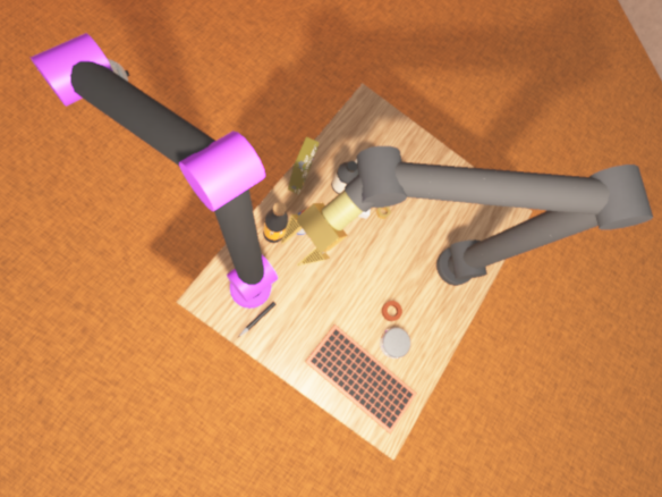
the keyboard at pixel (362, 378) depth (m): 1.3
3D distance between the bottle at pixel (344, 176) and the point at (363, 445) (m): 1.3
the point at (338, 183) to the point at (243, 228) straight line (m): 0.6
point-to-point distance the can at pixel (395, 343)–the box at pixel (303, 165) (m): 0.6
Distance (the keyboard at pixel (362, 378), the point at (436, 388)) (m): 1.0
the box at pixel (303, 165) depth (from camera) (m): 1.2
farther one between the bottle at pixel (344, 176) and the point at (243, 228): bottle at pixel (344, 176)
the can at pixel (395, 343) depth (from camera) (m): 1.3
